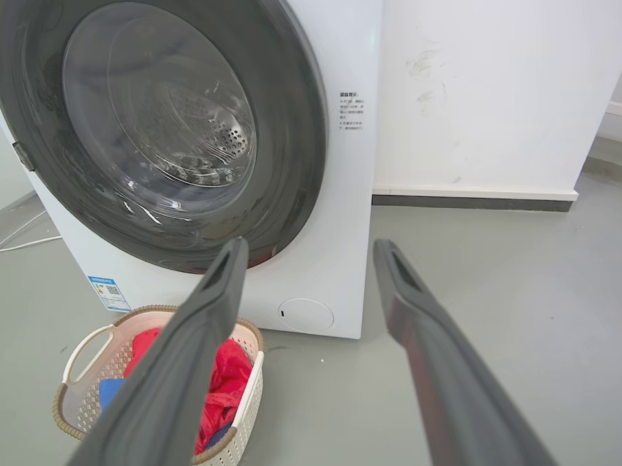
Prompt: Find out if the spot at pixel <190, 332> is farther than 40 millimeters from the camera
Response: Yes.

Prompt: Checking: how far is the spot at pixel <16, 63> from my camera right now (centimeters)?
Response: 39.7 centimeters.

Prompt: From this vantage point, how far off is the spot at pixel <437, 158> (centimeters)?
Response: 101.2 centimeters.

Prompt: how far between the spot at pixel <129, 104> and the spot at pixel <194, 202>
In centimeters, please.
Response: 17.9 centimeters.

